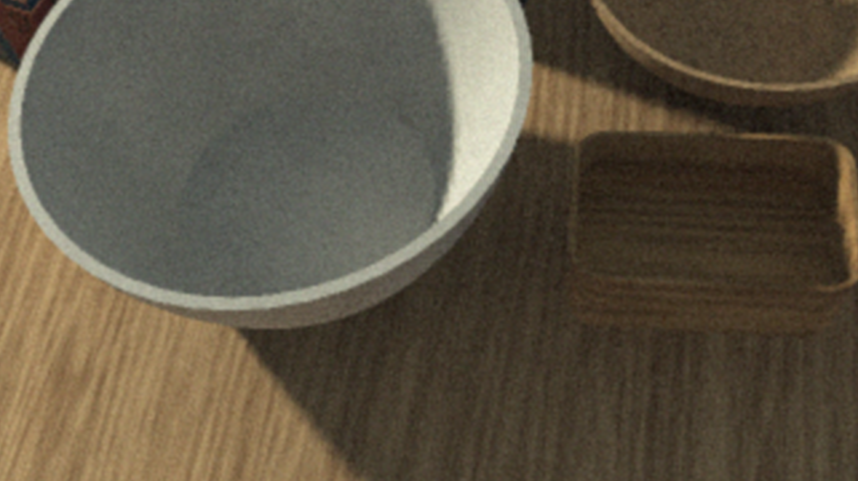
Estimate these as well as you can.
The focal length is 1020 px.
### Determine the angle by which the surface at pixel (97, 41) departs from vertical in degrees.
19°.

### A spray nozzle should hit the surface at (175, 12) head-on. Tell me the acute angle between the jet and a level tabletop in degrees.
22°.

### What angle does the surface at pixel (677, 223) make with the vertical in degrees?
90°.

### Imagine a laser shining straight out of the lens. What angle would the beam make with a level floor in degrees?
59°.

